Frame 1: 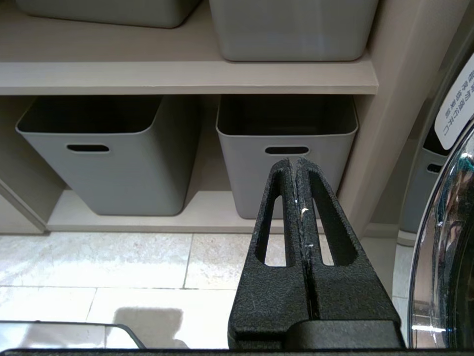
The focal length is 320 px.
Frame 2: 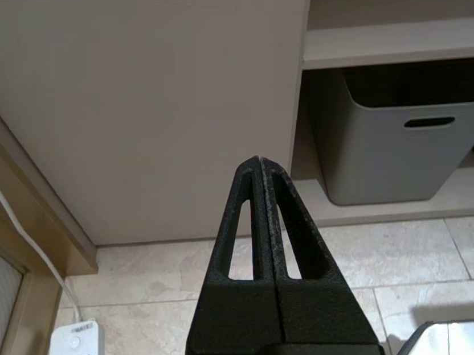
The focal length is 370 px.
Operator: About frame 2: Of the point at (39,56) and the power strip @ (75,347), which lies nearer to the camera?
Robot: the point at (39,56)
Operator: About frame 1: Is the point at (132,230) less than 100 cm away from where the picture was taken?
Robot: yep
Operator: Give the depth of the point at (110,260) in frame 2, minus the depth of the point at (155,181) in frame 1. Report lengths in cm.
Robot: 10.7 cm
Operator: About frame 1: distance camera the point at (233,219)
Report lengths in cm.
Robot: 81.8 cm
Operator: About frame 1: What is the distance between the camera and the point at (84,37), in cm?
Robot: 60.3 cm
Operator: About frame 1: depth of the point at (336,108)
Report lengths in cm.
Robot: 69.6 cm
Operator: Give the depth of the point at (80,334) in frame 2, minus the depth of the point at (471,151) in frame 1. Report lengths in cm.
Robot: 47.3 cm
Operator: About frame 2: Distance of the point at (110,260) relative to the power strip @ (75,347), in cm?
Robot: 19.5 cm
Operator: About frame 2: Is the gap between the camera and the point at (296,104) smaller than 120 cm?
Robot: yep
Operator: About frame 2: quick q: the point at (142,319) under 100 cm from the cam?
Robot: yep
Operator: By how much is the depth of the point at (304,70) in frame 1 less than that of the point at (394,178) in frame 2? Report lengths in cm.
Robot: 25.5 cm
